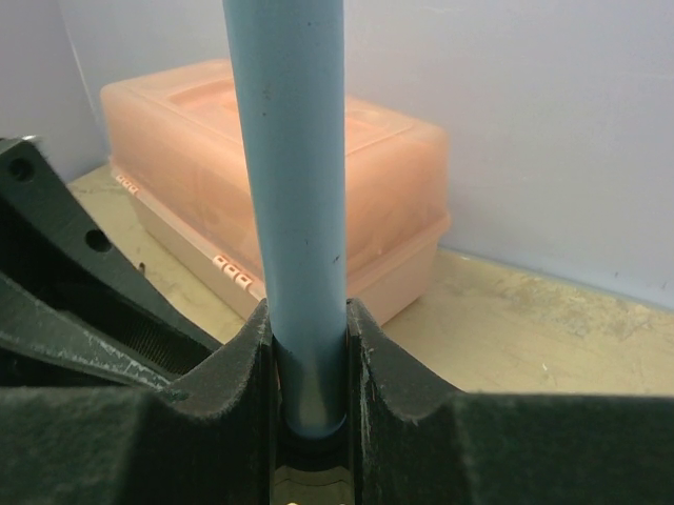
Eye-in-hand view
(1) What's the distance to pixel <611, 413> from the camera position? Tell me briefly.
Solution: From the viewpoint of this photo, pixel <611, 413> is 3.4cm away.
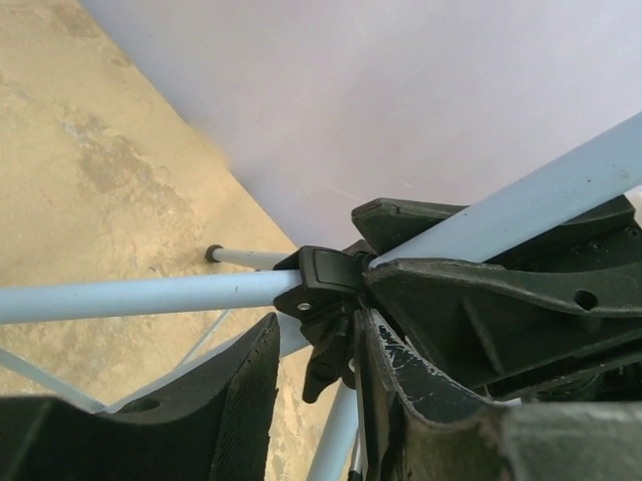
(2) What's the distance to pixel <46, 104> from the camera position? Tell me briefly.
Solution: From the viewpoint of this photo, pixel <46, 104> is 40.7cm away.
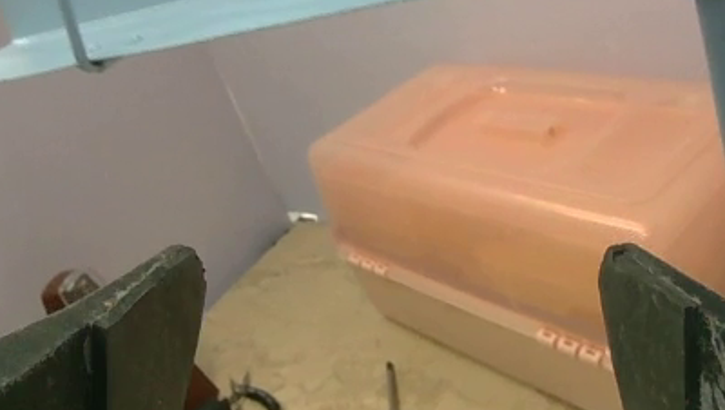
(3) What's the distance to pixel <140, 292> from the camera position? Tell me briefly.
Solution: From the viewpoint of this photo, pixel <140, 292> is 11.8cm away.
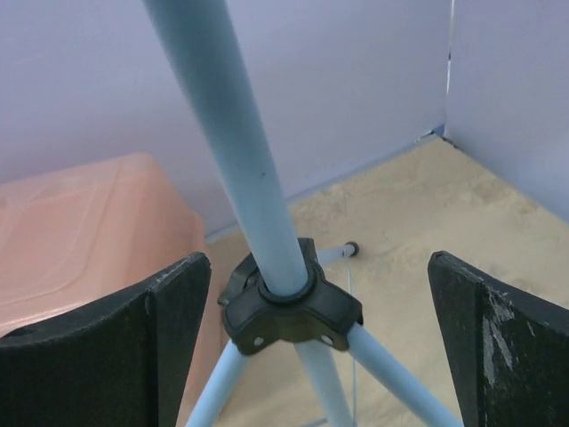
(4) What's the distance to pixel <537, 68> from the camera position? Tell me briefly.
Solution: From the viewpoint of this photo, pixel <537, 68> is 43.7cm away.
